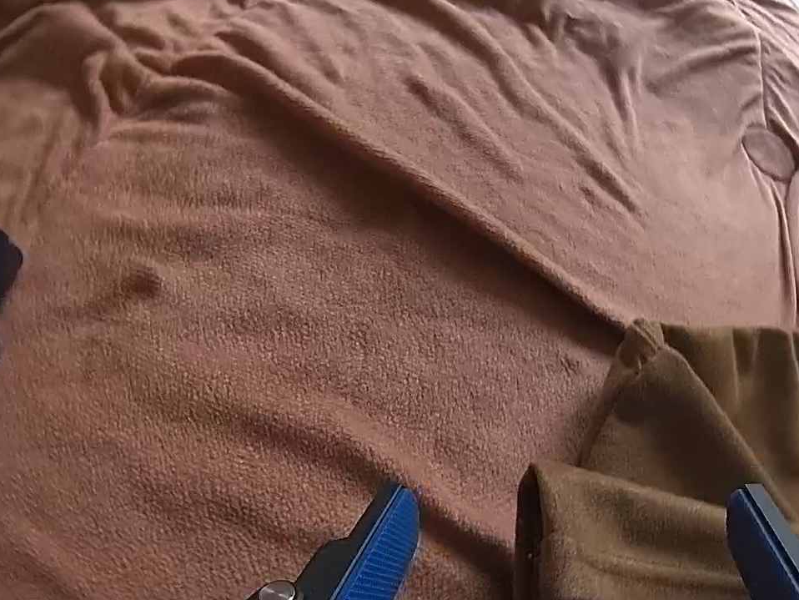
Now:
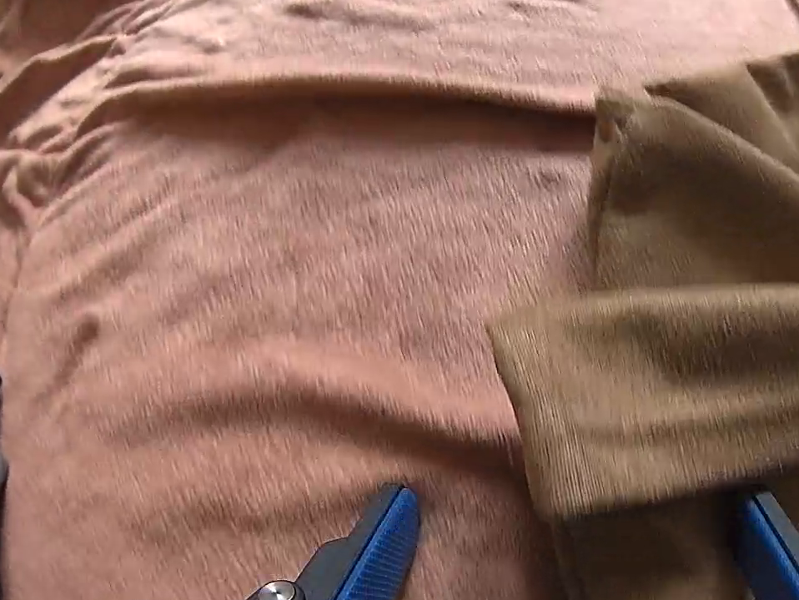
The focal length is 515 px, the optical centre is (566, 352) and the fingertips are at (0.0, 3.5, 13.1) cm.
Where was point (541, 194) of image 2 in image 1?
[562, 375]
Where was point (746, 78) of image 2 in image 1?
[730, 341]
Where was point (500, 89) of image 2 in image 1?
[561, 276]
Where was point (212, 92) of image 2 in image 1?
[330, 130]
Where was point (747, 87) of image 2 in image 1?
[728, 349]
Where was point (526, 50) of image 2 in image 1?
[583, 243]
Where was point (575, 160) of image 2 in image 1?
[593, 358]
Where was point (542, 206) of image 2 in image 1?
[559, 384]
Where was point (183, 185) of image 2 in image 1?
[277, 205]
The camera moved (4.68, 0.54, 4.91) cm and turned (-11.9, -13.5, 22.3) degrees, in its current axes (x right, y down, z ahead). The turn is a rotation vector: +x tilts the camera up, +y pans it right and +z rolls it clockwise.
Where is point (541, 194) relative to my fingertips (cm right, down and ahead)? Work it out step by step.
Same point in image 1: (562, 375)
Lens distortion: small
Without the rotation = (562, 375) rotated by (11.9, 13.5, -22.3) degrees = (672, 244)
Shift in x = 672 - 541 = 131 px
Pixels from centre = 672 - 566 = 106 px
Depth = (focal length · move right - pixels from centre · move ahead) / shift = (515 · 4.68 - 106 · 4.91) / 131 = (2410.2 - 520.46) / 131 = 1889.74 / 131 = 14.4 cm
Right of the camera = (x - centre x) · depth / focal length = (541 - 566) · 14.4 / 515 = -0.7 cm
Down from the camera = (y - centre y) · depth / focal length = (194 - 352) · 14.4 / 515 = -4.4 cm
From the fingertips = (right, down, depth) - fingertips = (-0.7, -4.4, 14.4) - (0.0, 3.5, 13.1) = (-0.7, -7.9, 1.3) cm
Between the fingers? no
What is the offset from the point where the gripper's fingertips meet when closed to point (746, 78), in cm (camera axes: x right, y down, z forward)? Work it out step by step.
Same point in image 1: (730, 341)
Lens distortion: too large to triangulate
Estimated depth ≈ 14.7 cm
Right of the camera ≈ 6.0 cm
Down from the camera ≈ -9.1 cm
From the fingertips = (right, down, depth) - fingertips = (6.0, -9.1, 14.7) - (0.0, 3.5, 13.1) = (6.0, -12.6, 1.6) cm
Between the fingers? no
